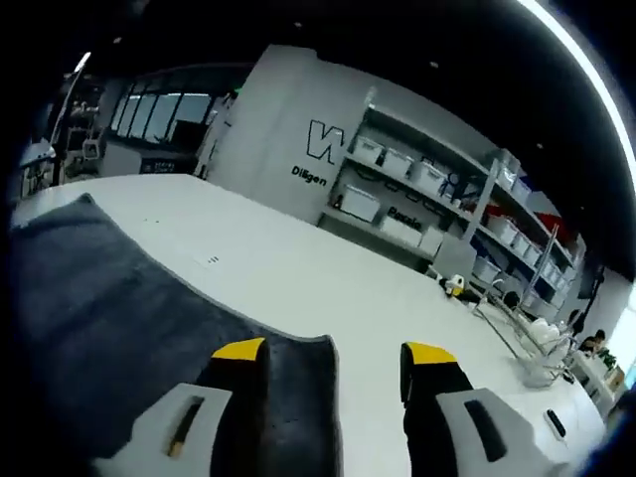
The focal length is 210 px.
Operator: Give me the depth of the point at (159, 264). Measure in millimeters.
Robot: ~254 millimeters
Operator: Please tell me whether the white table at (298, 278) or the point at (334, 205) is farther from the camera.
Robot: the point at (334, 205)
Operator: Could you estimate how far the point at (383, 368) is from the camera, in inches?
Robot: ~10.7 inches
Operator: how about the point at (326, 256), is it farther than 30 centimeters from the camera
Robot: yes
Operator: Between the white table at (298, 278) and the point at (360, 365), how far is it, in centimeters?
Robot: ~22.6 centimeters
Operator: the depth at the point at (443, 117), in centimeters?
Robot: ~208.5 centimeters
